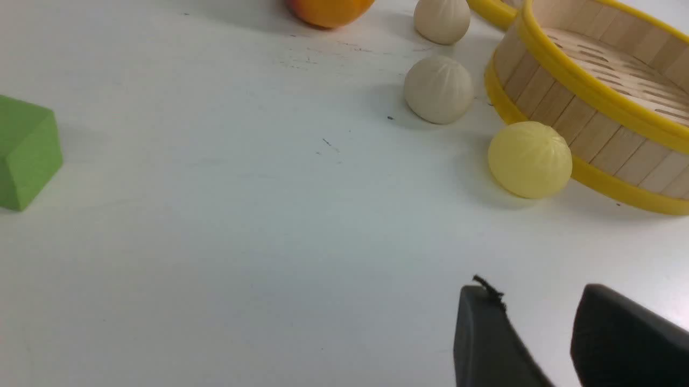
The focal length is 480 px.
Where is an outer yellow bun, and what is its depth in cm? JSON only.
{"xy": [529, 155], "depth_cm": 30.4}
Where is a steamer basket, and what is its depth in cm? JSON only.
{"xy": [599, 98], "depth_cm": 32.7}
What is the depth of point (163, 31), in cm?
34.0
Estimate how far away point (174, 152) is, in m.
0.265
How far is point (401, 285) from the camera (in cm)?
24.7
